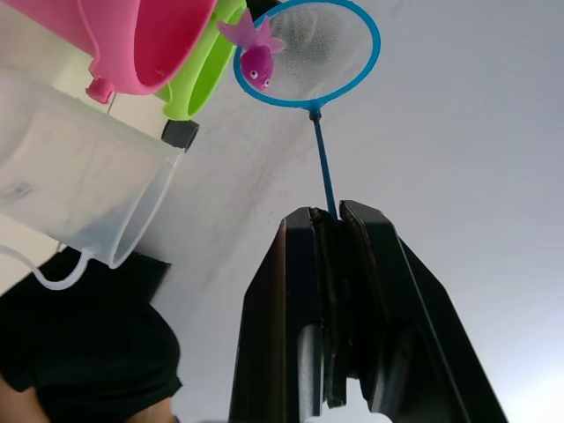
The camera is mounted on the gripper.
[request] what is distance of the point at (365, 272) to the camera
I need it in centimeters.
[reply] 6.4
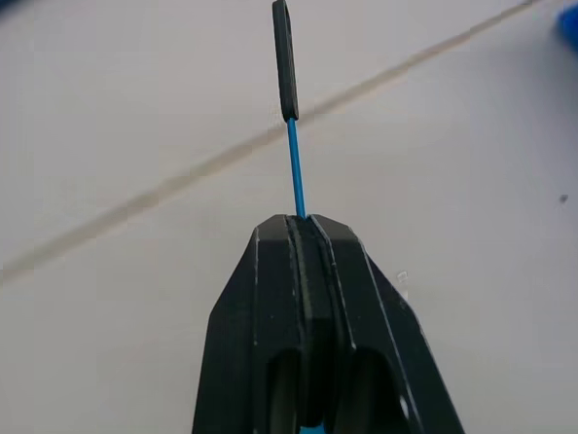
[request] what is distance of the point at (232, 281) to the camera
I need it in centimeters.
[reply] 6.7
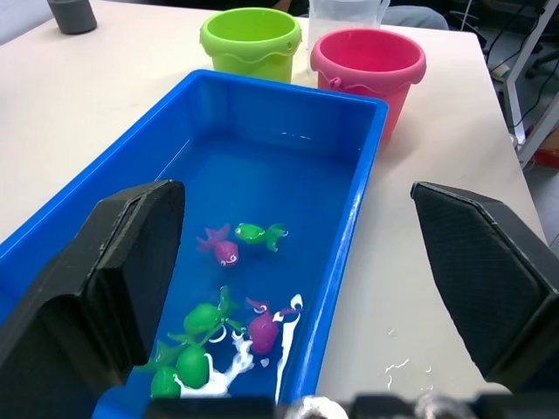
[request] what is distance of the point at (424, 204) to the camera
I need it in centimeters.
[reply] 9.6
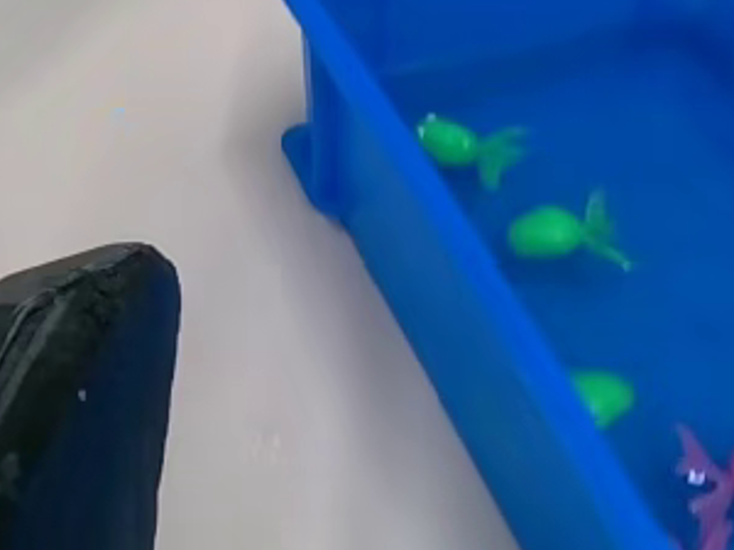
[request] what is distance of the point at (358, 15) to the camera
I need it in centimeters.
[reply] 29.0
